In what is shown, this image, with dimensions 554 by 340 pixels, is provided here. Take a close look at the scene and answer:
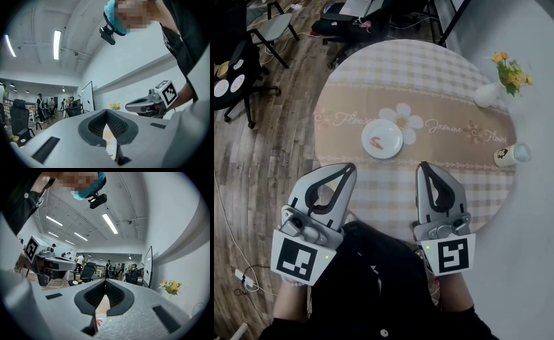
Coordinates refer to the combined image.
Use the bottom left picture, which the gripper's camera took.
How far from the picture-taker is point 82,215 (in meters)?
2.231

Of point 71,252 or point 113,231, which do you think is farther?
point 71,252

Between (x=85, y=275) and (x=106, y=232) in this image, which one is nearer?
(x=85, y=275)

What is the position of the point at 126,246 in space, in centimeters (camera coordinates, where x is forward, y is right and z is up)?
(314.1, 140.0, 54.1)

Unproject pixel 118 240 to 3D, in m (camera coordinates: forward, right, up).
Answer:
(3.640, 0.951, 1.093)

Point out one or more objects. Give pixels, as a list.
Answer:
- shrimp [98,322]

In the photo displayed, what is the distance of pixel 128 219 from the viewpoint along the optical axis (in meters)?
1.650

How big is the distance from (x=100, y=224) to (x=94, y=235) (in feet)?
5.170

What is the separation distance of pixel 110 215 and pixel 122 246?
80.85 inches

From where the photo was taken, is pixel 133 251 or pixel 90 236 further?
pixel 90 236

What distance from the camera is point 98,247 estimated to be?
454.6 centimetres

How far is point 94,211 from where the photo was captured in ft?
6.243

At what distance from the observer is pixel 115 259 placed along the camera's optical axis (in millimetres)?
5103

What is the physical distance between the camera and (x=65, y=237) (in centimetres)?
516.4

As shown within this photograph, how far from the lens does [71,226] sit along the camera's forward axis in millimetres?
3487

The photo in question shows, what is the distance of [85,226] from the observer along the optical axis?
332.5 centimetres

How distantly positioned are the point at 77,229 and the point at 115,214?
3.630 m

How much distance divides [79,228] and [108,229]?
253.3cm
